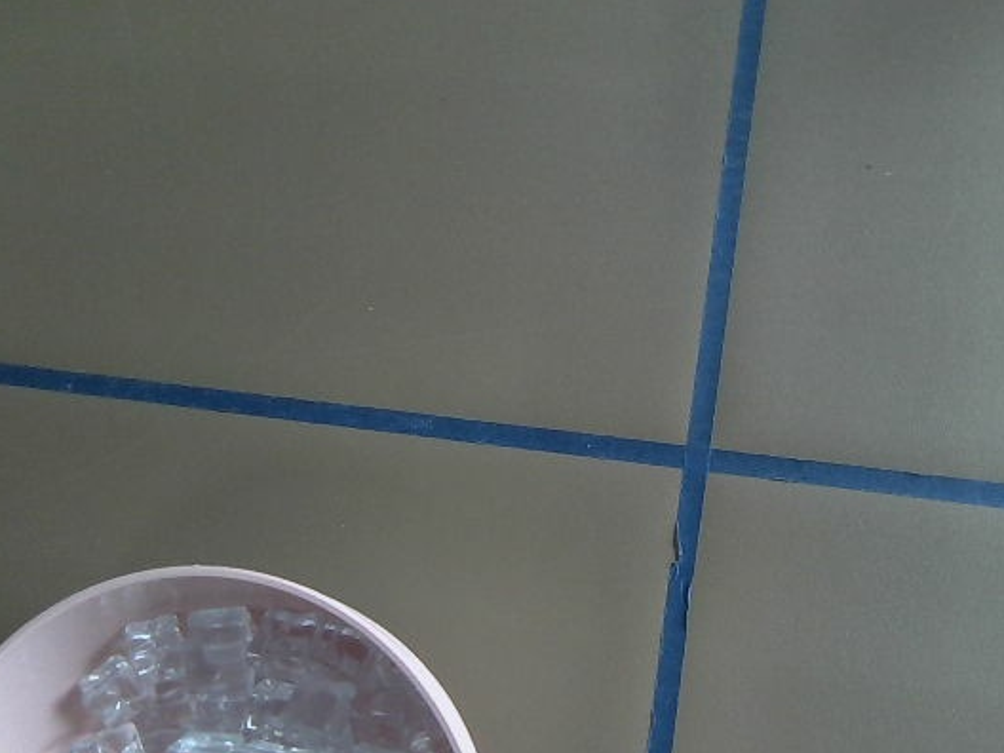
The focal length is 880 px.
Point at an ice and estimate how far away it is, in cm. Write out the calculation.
Position in the image: (116, 693)
Endpoints: (93, 672), (135, 713)
Apparent span = √((135 - 93)² + (713 - 672)²) = 59 px
True span ≈ 2.2 cm
Distance from the camera = focal length × true span / apparent span = 880 × 2.2 / 59 = 32.8 cm
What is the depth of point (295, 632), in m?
0.339
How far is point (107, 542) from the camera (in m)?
0.398
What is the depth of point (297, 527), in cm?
38.9
